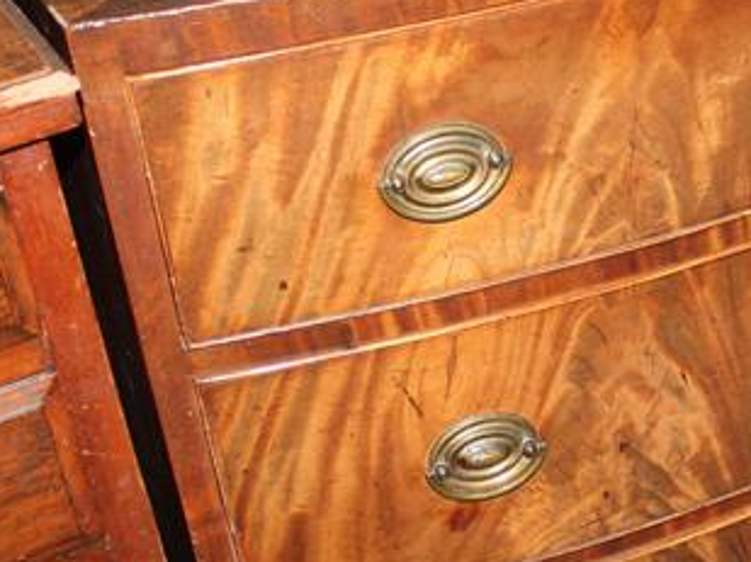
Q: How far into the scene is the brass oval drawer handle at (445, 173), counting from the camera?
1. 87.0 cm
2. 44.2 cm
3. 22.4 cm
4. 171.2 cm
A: 4
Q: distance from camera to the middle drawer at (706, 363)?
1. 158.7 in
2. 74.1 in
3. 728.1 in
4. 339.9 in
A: 2
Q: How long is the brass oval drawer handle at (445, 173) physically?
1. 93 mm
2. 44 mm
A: 1
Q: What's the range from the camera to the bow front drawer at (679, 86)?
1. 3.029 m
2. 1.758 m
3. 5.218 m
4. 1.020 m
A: 2
